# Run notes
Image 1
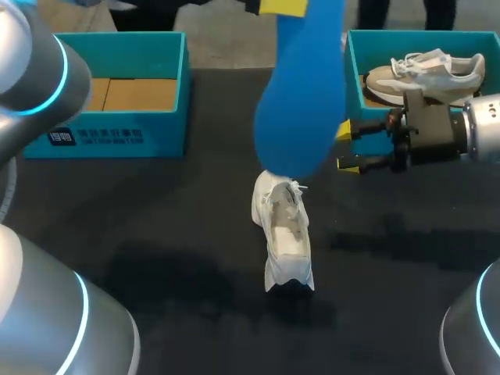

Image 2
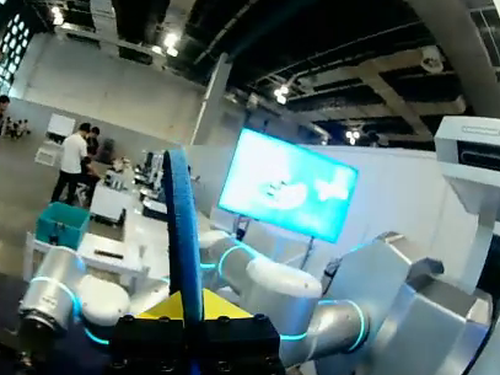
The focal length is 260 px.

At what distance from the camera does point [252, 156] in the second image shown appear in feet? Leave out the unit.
6.5
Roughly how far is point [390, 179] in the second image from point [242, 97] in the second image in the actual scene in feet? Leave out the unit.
18.7
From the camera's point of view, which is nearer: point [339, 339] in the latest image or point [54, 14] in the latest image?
point [339, 339] in the latest image
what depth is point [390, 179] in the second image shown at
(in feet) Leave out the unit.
9.3
